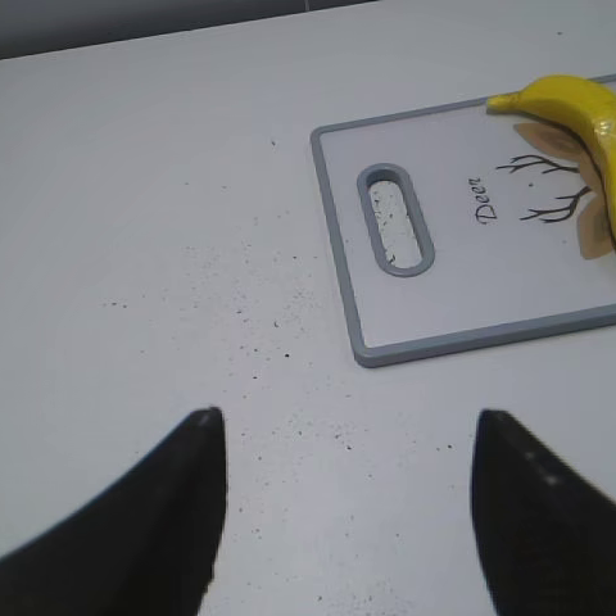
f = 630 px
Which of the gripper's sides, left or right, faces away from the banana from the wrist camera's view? left
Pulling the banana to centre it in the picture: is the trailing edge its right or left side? right
